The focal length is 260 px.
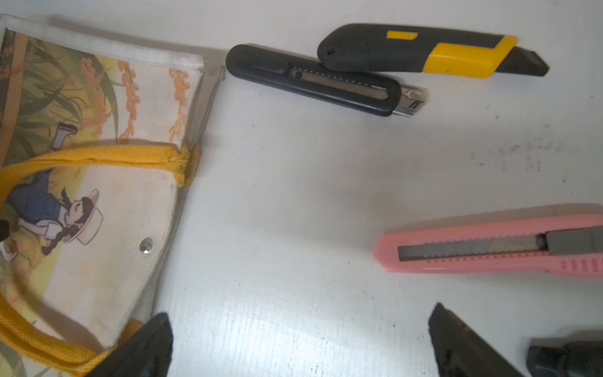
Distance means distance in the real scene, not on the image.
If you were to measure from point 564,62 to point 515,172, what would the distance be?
3.15 inches

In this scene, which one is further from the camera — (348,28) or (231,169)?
(231,169)

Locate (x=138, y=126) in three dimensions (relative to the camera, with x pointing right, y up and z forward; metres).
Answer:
(-0.144, 0.052, 0.228)

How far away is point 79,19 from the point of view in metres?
0.28

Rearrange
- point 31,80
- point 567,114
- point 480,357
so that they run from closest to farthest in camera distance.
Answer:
point 480,357
point 567,114
point 31,80

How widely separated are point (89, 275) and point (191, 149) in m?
0.13

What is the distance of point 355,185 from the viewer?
0.665 ft

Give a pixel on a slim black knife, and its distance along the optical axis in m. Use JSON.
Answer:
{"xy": [323, 81], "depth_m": 0.206}

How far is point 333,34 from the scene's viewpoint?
0.20 metres

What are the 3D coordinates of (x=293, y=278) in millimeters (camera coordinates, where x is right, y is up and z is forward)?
(-6, -64, 204)

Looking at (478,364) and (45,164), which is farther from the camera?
(45,164)

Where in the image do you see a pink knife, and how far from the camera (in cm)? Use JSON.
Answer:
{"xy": [508, 244], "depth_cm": 17.5}

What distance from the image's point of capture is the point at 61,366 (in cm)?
20.5

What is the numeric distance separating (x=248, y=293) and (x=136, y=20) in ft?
0.90

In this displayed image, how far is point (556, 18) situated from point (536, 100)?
6.0cm

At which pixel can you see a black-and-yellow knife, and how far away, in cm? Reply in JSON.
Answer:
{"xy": [418, 51], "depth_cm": 18.3}

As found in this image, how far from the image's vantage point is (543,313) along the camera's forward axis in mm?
173

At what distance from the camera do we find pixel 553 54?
0.615 feet

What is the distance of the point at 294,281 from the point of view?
20.4 cm

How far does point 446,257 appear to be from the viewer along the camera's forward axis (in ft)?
0.59
